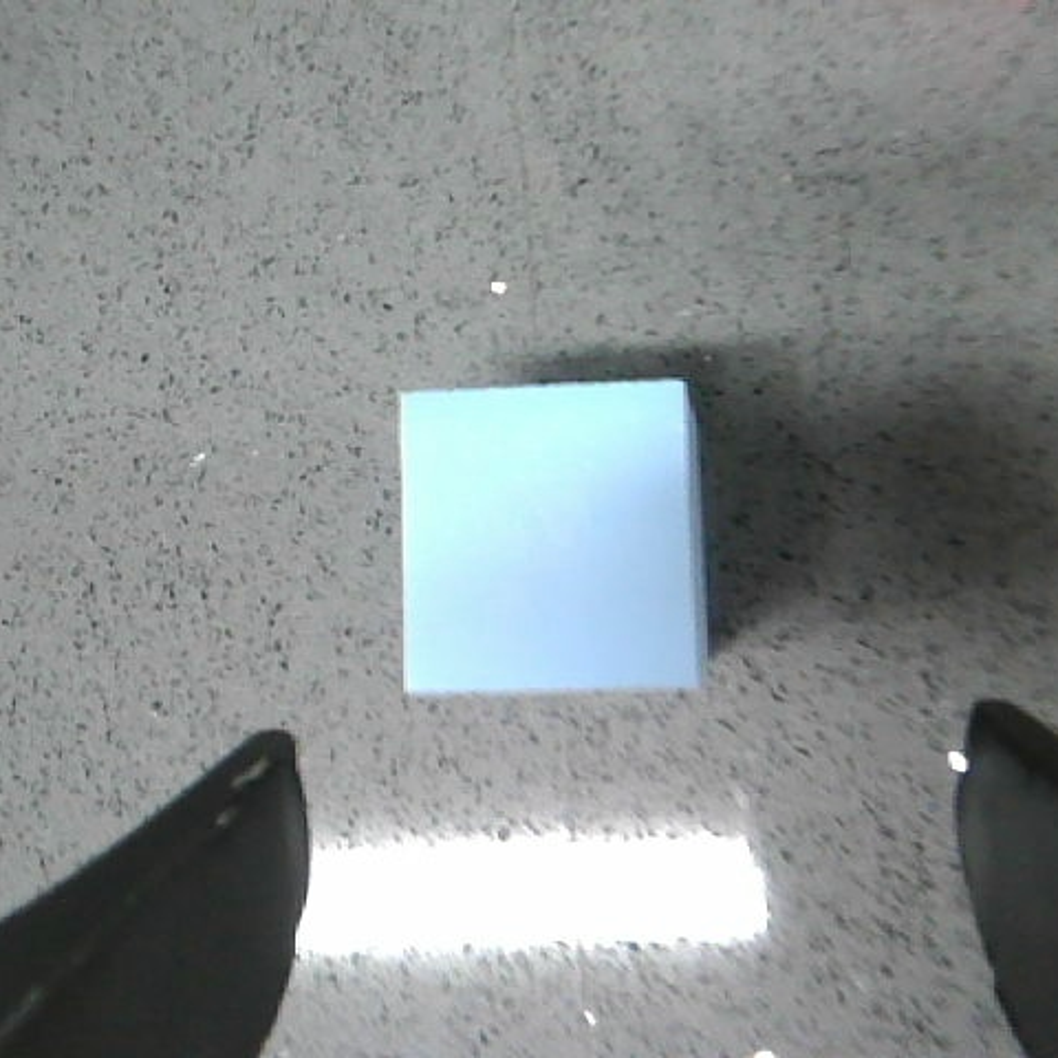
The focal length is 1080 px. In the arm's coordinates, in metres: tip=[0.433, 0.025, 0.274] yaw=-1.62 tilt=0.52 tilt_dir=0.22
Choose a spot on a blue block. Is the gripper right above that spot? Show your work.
Blue block: at (549, 497)
Where the gripper would land: (744, 719)
Offset right in the image ≈ -0.033 m
Offset up in the image ≈ 0.048 m
Image right, in the arm's axes = (cos(yaw), sin(yaw)) = (cos(-1.62), sin(-1.62)) = (-0.049, -0.999)
Image up, in the arm's axes = (-sin(yaw), cos(yaw)) = (0.999, -0.049)
Move = offset right × image right + offset up × image up = -0.033 × (-0.049, -0.999) + 0.048 × (0.999, -0.049) = (0.050, 0.031) m
Target = tip + move = (0.433, 0.025) + (0.050, 0.031) = (0.483, 0.056) m
Distance to move = √(0.050² + 0.031²) = 0.059 m
Lined up (within 0.02 m)? 0.059 ≥ 0.02, so no
